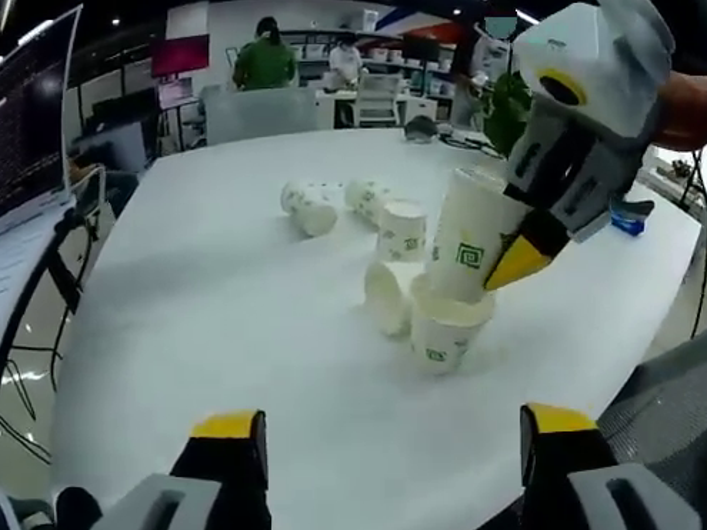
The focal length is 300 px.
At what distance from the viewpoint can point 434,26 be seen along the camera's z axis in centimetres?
435.4

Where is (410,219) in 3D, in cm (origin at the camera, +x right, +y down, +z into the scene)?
(6.6, -5.3, 34.5)

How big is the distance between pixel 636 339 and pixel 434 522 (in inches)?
14.75

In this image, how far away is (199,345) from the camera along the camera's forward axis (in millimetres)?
291

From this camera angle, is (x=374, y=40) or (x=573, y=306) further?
(x=374, y=40)

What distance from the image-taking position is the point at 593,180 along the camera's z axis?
0.127 meters

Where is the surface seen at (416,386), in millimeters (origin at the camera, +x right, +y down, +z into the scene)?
(56, 113, 261)

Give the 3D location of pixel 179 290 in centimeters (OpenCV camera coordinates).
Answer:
(-23.6, 3.3, 35.8)

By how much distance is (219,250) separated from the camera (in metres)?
0.433

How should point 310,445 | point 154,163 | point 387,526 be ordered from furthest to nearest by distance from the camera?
point 154,163 > point 310,445 > point 387,526

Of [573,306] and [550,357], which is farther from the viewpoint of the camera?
[573,306]

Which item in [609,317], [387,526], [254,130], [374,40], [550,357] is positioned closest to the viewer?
[387,526]

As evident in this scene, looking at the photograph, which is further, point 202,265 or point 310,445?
point 202,265

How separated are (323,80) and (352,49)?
937 millimetres

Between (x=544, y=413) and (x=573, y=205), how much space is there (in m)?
0.123

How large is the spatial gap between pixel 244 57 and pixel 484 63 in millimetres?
1669

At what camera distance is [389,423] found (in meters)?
0.231

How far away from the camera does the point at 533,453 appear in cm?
6.7

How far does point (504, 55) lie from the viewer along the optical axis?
1.319 m

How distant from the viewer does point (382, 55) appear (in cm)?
429.2

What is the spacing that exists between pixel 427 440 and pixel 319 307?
18.8 cm

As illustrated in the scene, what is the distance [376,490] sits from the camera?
18.3 cm

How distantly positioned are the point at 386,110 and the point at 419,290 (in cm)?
308.2
